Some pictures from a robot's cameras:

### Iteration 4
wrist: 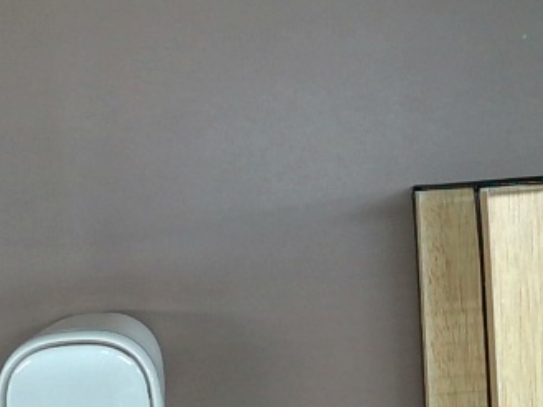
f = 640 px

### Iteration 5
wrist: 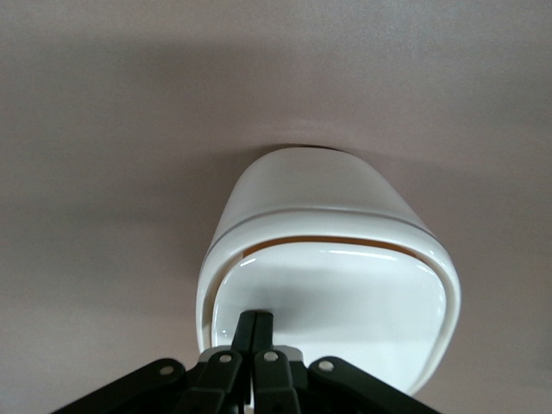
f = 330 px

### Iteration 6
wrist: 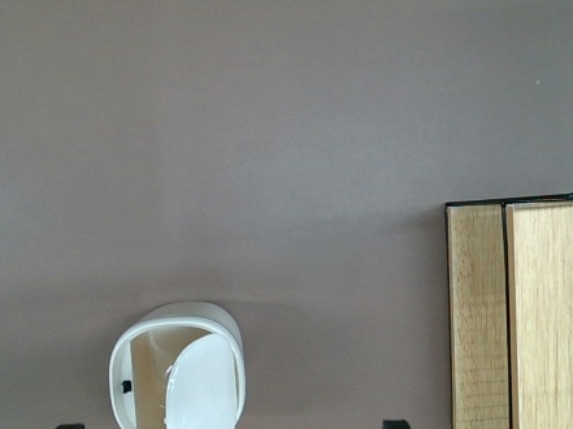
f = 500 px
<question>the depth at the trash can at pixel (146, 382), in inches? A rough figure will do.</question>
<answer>19 inches</answer>
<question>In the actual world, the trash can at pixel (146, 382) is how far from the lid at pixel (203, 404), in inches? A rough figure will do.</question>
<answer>3 inches</answer>
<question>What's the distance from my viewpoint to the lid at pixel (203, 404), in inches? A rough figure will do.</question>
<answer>18 inches</answer>
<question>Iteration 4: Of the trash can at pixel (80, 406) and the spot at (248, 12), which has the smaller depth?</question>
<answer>the trash can at pixel (80, 406)</answer>
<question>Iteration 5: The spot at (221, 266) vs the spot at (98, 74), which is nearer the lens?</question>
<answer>the spot at (221, 266)</answer>
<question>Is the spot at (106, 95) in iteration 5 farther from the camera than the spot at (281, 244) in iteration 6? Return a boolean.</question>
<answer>false</answer>
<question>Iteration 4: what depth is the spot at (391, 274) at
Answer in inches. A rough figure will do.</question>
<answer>26 inches</answer>
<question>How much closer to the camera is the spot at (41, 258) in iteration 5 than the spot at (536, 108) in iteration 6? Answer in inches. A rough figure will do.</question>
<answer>13 inches</answer>
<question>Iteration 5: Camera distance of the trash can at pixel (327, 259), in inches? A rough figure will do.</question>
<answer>5 inches</answer>
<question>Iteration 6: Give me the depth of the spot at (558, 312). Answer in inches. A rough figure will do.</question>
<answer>18 inches</answer>
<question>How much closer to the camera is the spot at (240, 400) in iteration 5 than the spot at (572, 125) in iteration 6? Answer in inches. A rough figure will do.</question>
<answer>21 inches</answer>
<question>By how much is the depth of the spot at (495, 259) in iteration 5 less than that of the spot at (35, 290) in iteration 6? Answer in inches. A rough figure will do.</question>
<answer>12 inches</answer>
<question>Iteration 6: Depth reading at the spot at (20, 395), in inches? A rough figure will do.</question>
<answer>24 inches</answer>
